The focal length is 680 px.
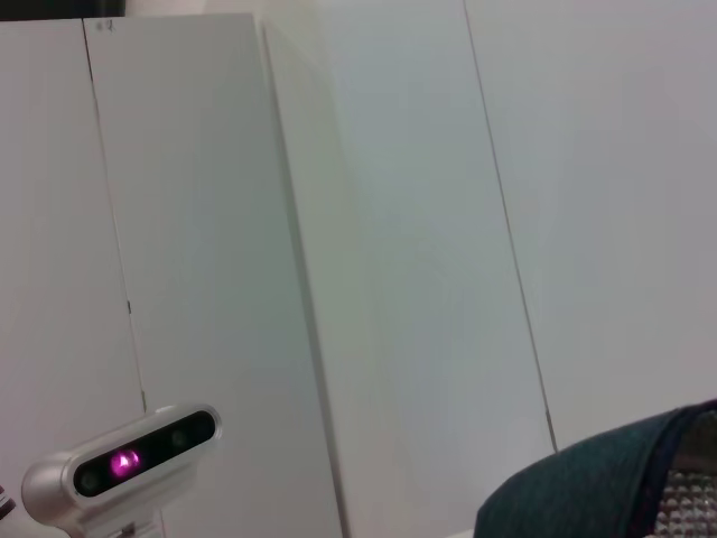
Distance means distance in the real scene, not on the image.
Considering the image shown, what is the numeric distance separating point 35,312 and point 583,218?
1.091 metres

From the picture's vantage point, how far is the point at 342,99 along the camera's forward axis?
3.596 ft

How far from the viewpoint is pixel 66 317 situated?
1334 millimetres

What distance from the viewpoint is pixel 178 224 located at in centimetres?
139.8

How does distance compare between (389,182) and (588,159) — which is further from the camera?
(389,182)

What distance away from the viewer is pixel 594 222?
0.626 m

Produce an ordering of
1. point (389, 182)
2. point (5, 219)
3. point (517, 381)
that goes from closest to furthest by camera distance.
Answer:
point (517, 381) → point (389, 182) → point (5, 219)

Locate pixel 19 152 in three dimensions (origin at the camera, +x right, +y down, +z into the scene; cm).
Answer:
(-66.9, -23.0, 132.2)

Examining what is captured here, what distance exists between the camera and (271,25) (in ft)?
4.452

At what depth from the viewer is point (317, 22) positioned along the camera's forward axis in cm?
113.6

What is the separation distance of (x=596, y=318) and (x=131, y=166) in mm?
1042

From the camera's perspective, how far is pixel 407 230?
37.96 inches

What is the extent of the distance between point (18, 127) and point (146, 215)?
0.286 meters

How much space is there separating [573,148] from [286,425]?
0.984m

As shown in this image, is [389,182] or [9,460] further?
[9,460]

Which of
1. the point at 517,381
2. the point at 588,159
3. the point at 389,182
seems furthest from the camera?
the point at 389,182

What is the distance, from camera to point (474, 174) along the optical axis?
0.788m

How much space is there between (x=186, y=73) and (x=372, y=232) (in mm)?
621

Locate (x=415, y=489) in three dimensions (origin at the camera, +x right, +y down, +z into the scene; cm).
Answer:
(7.6, 34.2, 107.0)

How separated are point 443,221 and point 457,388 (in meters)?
0.223

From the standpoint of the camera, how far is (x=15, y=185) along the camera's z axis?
131.7 centimetres

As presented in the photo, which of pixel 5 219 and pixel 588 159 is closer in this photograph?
pixel 588 159

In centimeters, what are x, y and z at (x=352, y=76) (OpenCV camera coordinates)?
(-2.2, -30.0, 104.5)
